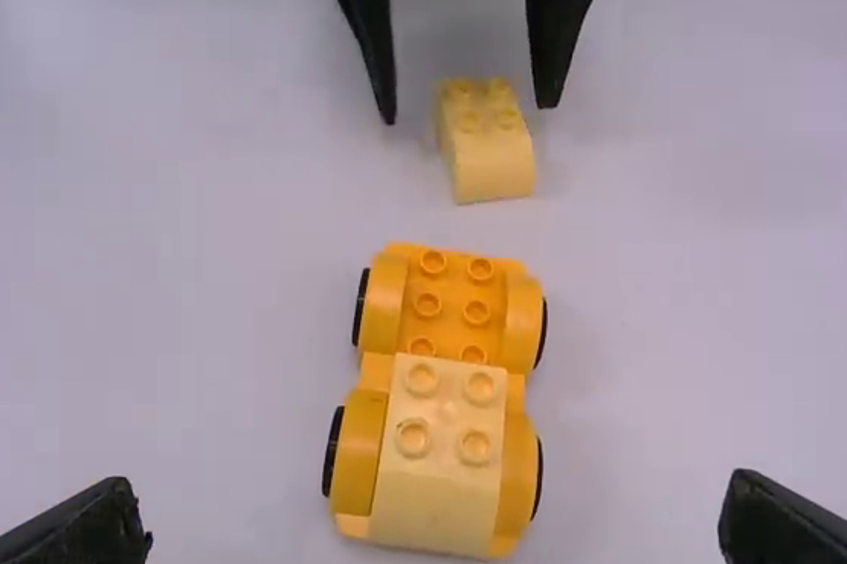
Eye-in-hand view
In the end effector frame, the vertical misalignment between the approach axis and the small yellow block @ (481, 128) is 1 inch up.
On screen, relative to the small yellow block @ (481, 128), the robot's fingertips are lower.
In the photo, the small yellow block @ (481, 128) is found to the right of the gripper.
